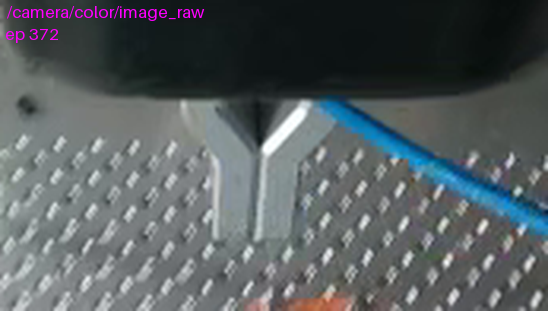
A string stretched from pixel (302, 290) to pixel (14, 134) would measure 173mm.
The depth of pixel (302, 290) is 471mm.
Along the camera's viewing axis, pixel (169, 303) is 461mm out.
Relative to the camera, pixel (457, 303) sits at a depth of 476mm.
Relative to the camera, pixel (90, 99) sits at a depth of 520mm.
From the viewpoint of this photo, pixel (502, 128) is 534mm away.
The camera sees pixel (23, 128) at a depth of 506mm.
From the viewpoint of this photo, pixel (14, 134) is 503mm away.
